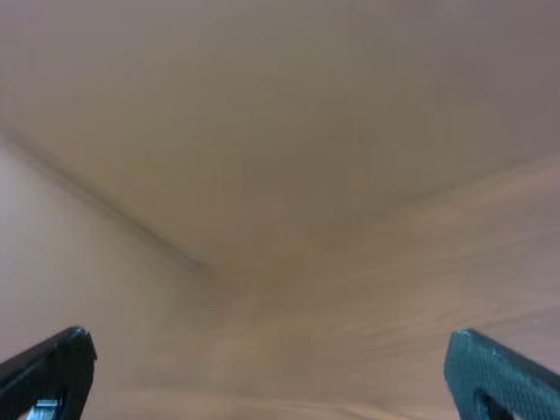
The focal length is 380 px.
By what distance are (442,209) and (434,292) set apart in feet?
0.544

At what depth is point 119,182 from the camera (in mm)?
934

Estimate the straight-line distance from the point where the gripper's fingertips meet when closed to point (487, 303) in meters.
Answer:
0.458

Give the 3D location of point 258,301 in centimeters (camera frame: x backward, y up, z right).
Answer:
(-81.7, -19.8, -4.7)

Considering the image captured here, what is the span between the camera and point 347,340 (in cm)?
57.4

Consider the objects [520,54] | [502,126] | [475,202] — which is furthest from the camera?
[475,202]

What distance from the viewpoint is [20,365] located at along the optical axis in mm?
69

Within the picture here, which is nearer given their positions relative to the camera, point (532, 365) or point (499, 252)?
point (532, 365)

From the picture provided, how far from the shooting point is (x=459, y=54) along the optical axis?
1.637 feet

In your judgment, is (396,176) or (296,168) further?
(296,168)

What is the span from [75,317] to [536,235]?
39.58 inches

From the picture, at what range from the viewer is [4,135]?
93.3 centimetres

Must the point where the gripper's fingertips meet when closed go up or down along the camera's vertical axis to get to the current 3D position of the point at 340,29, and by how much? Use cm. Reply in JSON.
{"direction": "up", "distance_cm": 28.2}

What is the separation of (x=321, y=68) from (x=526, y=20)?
0.258 m

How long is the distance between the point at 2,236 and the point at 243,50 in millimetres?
769

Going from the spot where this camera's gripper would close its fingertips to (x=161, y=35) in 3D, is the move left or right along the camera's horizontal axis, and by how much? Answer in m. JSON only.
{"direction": "left", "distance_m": 0.189}

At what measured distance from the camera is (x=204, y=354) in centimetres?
81.0

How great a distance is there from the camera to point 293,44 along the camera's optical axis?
553mm

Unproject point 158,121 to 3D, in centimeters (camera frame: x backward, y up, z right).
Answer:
(-74.5, 17.5, -24.3)

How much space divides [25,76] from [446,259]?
86.9 centimetres

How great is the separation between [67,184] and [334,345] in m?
0.835

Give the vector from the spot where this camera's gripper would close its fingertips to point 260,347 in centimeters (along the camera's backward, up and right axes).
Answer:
(-60.5, -21.9, -3.3)

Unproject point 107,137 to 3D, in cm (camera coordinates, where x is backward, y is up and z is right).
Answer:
(-82.3, 16.1, -38.0)

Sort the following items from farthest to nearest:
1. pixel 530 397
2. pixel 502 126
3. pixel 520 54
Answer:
pixel 502 126, pixel 520 54, pixel 530 397

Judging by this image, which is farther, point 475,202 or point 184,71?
point 184,71

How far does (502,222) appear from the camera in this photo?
53.7 centimetres

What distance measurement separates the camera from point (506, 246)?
50.4 cm
